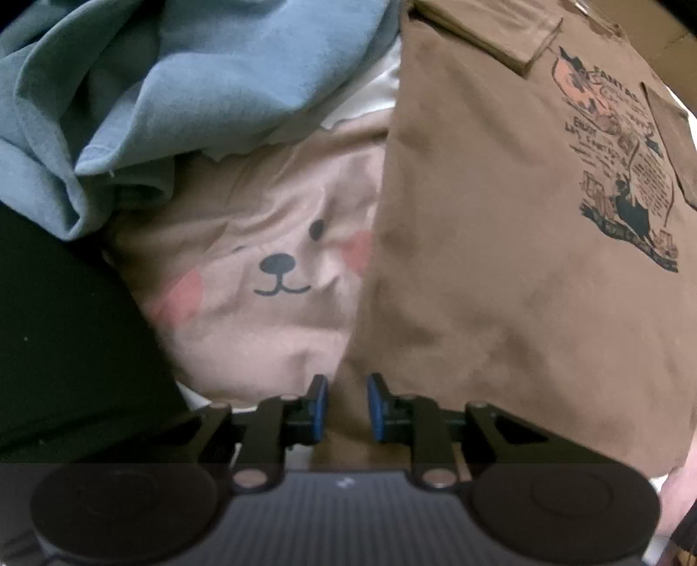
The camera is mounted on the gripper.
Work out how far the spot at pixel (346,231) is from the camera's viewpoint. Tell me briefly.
Roughly 18.8 cm.
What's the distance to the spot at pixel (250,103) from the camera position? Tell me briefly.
13.8 cm, roughly.
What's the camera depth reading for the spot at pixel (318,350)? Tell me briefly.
Estimated at 18.4 cm.
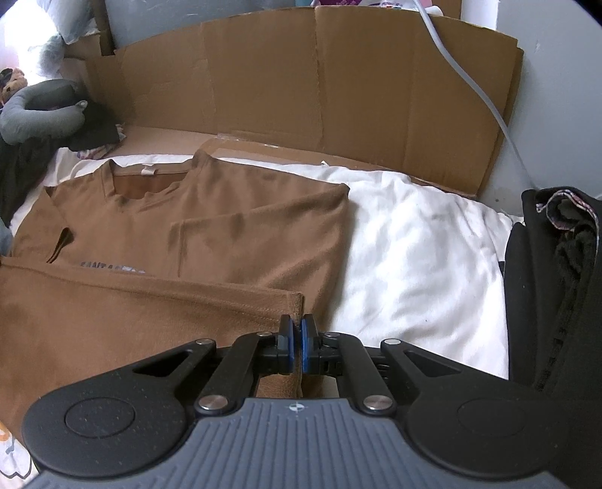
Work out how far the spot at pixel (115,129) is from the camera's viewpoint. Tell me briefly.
Roughly 50.2 cm.
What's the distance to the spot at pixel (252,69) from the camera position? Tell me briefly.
33.1 cm, roughly.
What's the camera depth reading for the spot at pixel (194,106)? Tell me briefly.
Estimated at 43.4 cm.
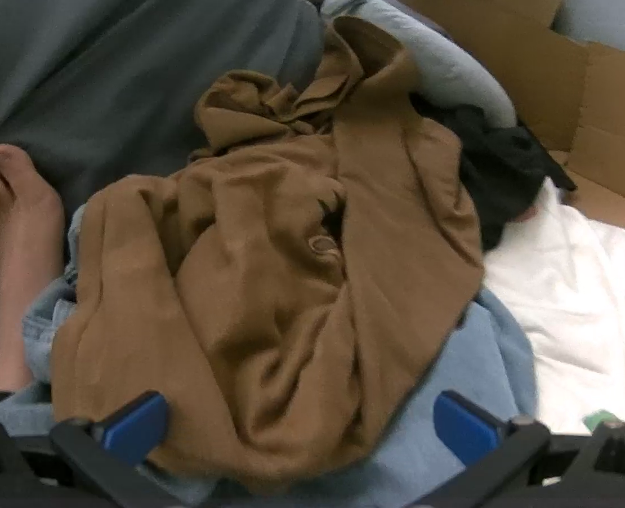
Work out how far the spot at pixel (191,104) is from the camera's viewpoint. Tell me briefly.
Roughly 34.8 cm.
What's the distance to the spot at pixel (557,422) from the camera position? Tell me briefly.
23.7 cm, roughly.
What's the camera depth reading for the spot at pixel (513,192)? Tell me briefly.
Estimated at 35.4 cm.
